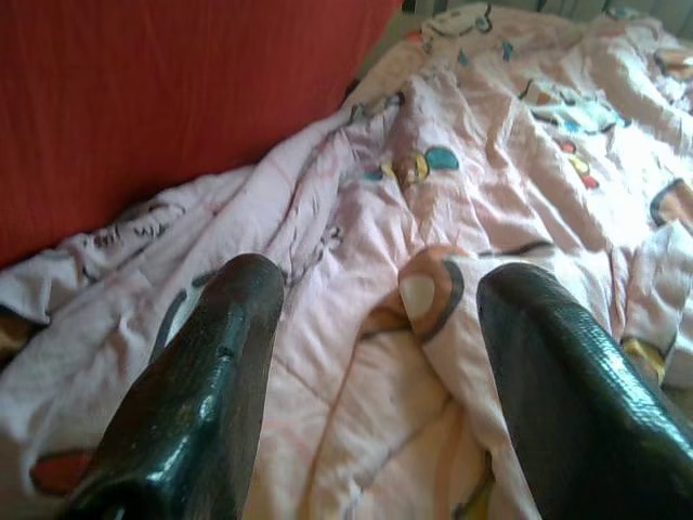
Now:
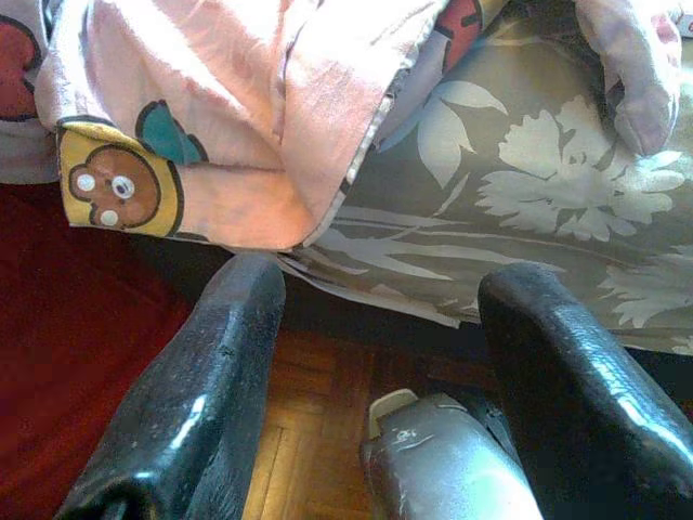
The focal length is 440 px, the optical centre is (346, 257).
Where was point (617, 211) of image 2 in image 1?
out of view
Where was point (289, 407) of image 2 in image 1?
out of view
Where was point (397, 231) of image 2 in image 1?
out of view
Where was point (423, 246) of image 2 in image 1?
out of view
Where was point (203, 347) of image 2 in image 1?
on the gripper
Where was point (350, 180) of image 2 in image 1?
out of view
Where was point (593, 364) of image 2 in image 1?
on the gripper
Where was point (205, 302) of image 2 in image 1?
on the gripper
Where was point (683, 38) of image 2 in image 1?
out of view
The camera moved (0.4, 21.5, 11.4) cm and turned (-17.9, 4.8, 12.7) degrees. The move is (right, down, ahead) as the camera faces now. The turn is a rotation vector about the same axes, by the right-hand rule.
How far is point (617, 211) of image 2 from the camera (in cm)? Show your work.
Match in image 1: out of view, so can't triangulate
Depth ≈ 25.7 cm
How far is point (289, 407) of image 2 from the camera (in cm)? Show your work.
Match in image 1: out of view, so can't triangulate
Depth ≈ 59.8 cm
